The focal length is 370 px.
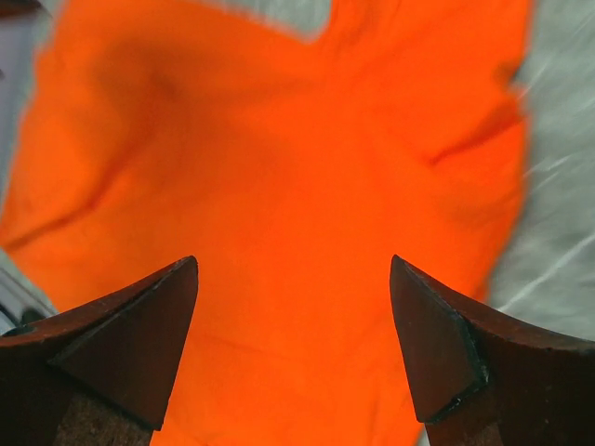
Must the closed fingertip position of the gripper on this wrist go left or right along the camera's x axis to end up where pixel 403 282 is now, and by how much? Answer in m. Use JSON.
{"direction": "right", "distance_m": 0.039}

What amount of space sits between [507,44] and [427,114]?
0.238ft

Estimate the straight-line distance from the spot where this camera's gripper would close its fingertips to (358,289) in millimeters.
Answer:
176

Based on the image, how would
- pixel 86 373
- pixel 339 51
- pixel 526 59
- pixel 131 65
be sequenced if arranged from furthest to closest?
1. pixel 131 65
2. pixel 339 51
3. pixel 526 59
4. pixel 86 373

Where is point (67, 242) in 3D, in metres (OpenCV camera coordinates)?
(-0.300, 0.027, 0.457)

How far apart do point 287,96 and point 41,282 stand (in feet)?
1.34

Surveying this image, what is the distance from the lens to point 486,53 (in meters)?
0.27

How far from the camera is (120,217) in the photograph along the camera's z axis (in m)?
0.43

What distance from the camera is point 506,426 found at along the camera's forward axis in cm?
6.6

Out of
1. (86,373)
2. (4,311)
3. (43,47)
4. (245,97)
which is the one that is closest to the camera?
(86,373)

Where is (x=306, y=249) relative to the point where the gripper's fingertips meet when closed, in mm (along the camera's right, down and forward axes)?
(6, 7, 185)

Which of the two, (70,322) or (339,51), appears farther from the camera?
(339,51)

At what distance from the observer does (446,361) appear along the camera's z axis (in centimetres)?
8.7

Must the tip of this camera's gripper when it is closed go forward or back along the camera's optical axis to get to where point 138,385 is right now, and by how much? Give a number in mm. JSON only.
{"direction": "back", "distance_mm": 52}

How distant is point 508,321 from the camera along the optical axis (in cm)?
8.3

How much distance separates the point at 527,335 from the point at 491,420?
17mm

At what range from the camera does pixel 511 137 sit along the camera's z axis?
0.26 m

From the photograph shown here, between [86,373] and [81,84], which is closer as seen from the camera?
[86,373]

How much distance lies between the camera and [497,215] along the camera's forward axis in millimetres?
266

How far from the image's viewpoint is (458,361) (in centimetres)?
8.0

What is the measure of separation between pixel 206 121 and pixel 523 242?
31.5 centimetres

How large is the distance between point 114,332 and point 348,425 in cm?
28.4

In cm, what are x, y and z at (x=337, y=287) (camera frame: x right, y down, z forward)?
(2.9, 5.8, 32.1)

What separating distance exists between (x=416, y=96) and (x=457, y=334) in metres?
0.25

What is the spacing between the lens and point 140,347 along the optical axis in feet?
0.32

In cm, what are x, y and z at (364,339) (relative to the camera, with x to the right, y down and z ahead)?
(5.1, 10.0, 30.8)
